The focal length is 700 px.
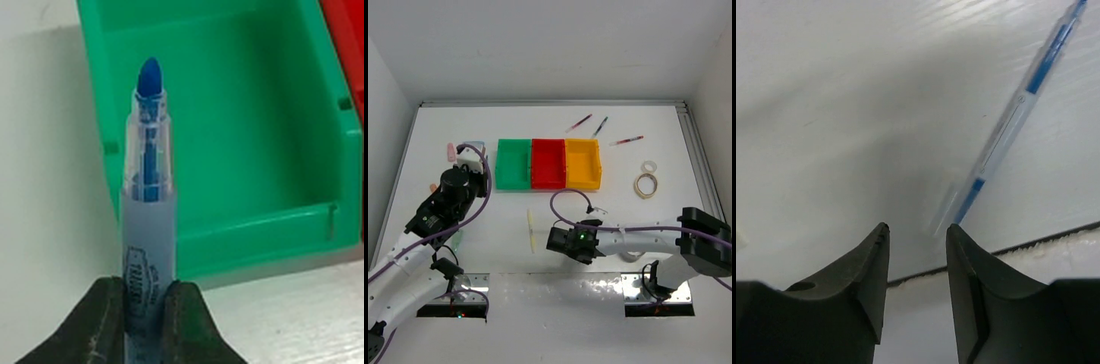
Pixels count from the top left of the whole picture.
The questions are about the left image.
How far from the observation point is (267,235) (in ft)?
1.12

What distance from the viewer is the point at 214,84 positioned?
16.47 inches

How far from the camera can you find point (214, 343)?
104 mm

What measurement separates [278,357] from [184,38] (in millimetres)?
200

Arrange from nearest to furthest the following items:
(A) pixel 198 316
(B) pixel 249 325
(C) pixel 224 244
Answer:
(A) pixel 198 316
(C) pixel 224 244
(B) pixel 249 325

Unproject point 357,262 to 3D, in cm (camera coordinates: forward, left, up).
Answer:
(37.8, -9.6, -4.4)

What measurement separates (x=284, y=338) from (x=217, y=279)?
0.154 ft

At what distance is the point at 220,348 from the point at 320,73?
257mm

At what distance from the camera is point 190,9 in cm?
42.6

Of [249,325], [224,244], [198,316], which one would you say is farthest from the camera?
[249,325]

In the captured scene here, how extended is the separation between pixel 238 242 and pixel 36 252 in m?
0.12

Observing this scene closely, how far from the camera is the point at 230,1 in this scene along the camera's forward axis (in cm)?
42.2

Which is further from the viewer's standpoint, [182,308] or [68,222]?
[68,222]

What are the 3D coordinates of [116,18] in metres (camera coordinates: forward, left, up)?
(0.418, 0.039, 0.097)

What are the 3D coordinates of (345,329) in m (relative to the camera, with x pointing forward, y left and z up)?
(0.363, -0.086, -0.078)

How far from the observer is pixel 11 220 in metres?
0.39

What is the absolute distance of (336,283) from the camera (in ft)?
1.23

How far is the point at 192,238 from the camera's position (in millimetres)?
333

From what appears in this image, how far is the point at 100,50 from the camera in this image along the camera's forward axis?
1.110ft

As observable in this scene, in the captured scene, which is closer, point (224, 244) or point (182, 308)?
point (182, 308)

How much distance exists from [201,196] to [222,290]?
0.06 meters

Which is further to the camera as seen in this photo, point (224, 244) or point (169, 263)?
point (224, 244)

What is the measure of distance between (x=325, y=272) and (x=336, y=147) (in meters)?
0.08
